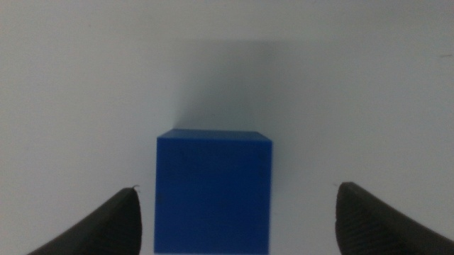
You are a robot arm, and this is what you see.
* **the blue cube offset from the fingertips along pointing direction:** 2.6 cm
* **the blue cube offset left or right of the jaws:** 1.1 cm left
